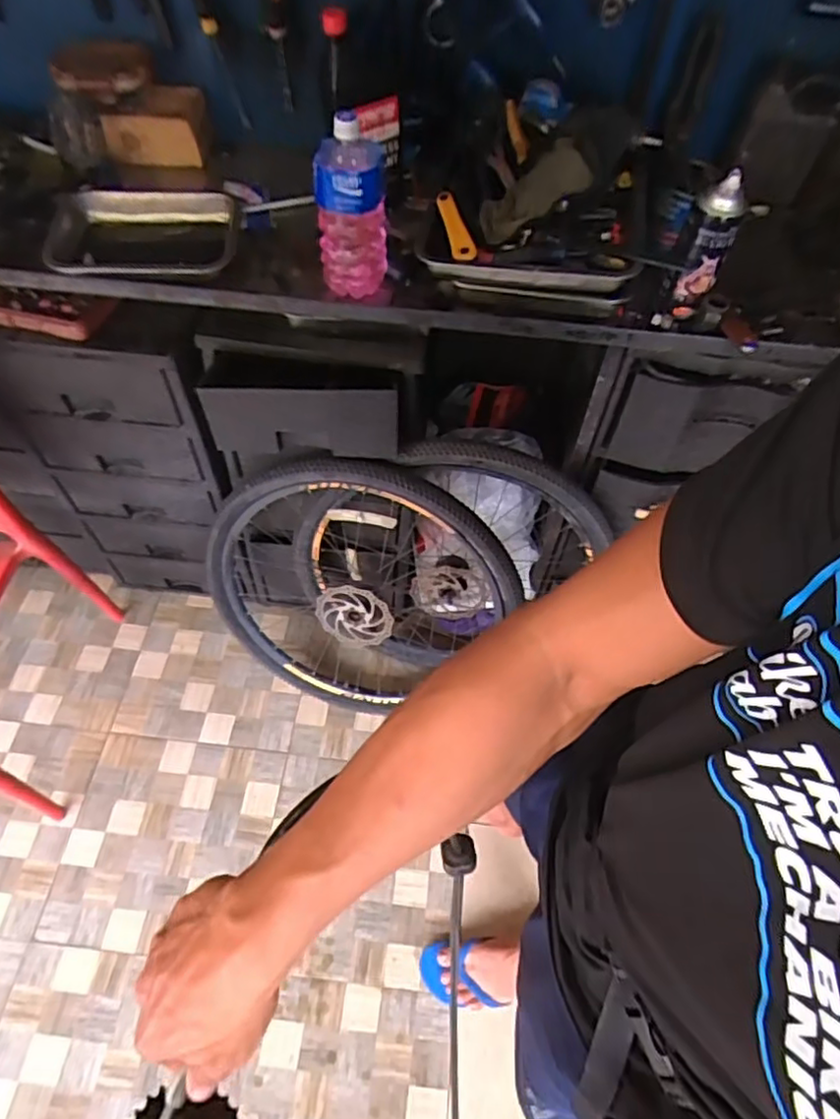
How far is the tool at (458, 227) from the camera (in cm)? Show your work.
Edges: (446, 191), (467, 262)
Physical size across the view: about 9.7 cm
Size in pixels = sqrt((467 - 446)^2 + (262 - 191)^2) = 74 px
Focal length: about 640 px
Depth = focal length * physical size / size in pixels = 640 * 9.7 / 74 = 83.9 cm
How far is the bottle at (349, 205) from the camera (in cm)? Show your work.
Edges: (347, 110), (352, 300)
Physical size across the view: about 24.7 cm
Size in pixels = sqrt((352 - 347)^2 + (300 - 110)^2) = 190 px
Depth = focal length * physical size / size in pixels = 640 * 24.7 / 190 = 83.2 cm
